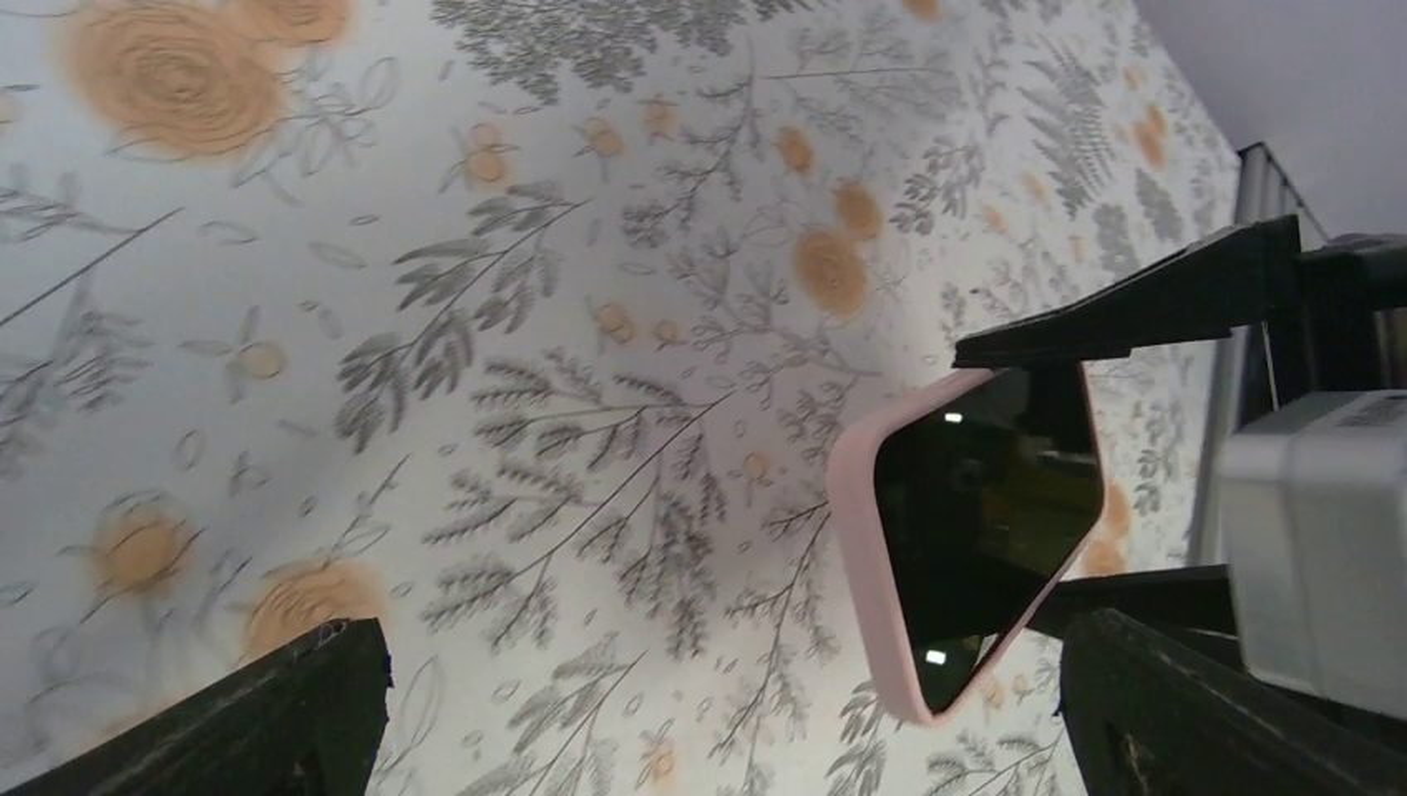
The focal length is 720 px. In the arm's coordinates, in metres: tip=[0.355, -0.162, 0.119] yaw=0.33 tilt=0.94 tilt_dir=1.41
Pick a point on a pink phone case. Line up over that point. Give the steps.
Pink phone case: pixel (856, 446)
Spot straight below the gripper: (487, 658)
Gap right in the picture ≈ 0.055 m
Gap up in the picture ≈ 0.044 m
Picture right, in the arm's axes = (cos(yaw), sin(yaw)) = (cos(0.33), sin(0.33)) = (0.946, 0.324)
Picture up, in the arm's axes = (-sin(yaw), cos(yaw)) = (-0.324, 0.946)
Move = gap right × picture right + gap up × picture up = 0.055 × (0.946, 0.324) + 0.044 × (-0.324, 0.946) = (0.038, 0.059) m
Target = tip + move = (0.355, -0.162) + (0.038, 0.059) = (0.393, -0.103) m
Distance to move = √(0.038² + 0.059²) = 0.070 m
Lined up before moving (within 0.02 m)? 0.070 ≥ 0.02, so no
